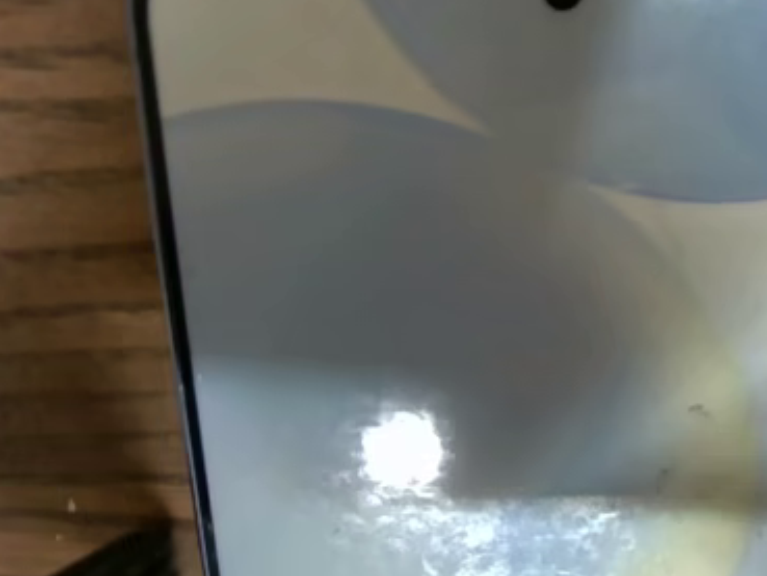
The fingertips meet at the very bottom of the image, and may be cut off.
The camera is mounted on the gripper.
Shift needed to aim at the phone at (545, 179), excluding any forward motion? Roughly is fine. right 1 cm, up 6 cm
